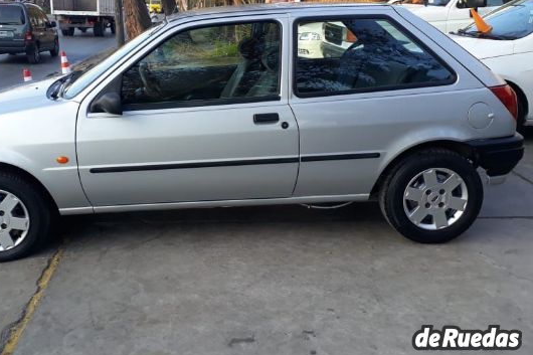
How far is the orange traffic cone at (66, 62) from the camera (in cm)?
880.5
